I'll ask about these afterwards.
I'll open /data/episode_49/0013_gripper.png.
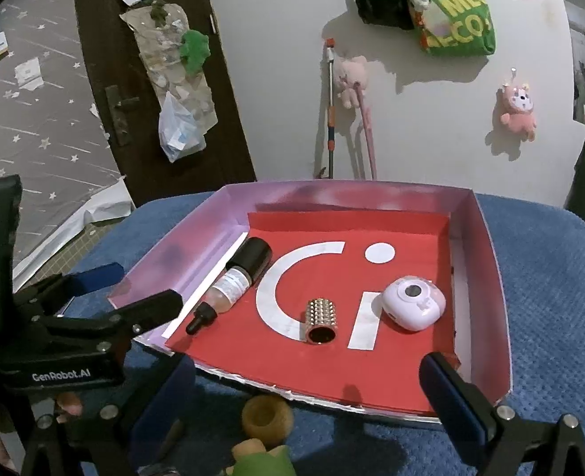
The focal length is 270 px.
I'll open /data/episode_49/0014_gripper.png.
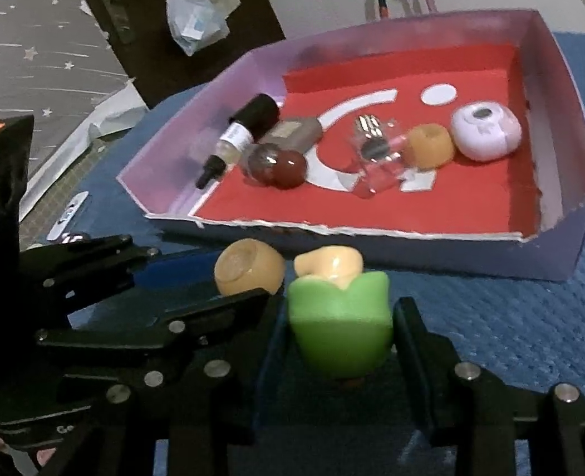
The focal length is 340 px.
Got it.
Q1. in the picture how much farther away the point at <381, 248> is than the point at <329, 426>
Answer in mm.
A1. 21mm.

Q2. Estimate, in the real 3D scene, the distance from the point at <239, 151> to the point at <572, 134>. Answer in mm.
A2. 276mm.

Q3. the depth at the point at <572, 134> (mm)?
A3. 117mm.

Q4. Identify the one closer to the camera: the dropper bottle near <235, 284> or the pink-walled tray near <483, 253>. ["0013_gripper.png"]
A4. The pink-walled tray.

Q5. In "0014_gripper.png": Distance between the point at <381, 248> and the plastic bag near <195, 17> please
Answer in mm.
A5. 1136mm.

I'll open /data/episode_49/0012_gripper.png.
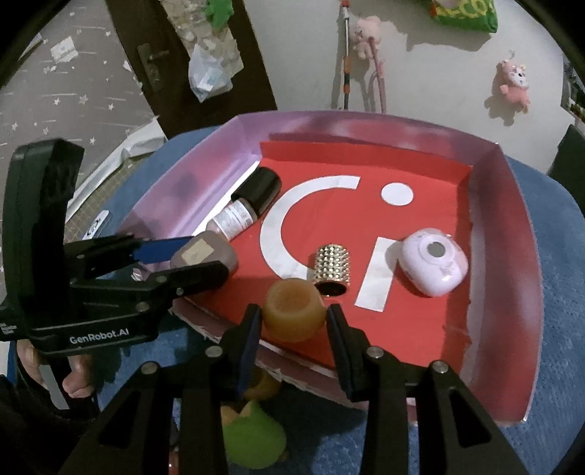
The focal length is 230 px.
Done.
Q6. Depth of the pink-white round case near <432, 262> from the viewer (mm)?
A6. 126mm.

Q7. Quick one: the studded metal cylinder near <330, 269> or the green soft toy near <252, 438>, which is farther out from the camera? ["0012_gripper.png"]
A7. The studded metal cylinder.

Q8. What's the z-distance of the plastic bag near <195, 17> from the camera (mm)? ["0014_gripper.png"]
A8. 937mm.

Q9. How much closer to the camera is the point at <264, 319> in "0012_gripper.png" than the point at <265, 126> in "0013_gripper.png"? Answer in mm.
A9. 1358mm.

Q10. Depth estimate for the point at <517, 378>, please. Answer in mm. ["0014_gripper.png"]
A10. 112mm.

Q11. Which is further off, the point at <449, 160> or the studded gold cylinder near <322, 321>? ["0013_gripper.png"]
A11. The point at <449, 160>.

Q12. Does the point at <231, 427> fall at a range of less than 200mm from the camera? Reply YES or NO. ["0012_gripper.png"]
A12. YES.

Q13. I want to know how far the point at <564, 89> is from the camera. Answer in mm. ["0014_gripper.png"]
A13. 127mm.

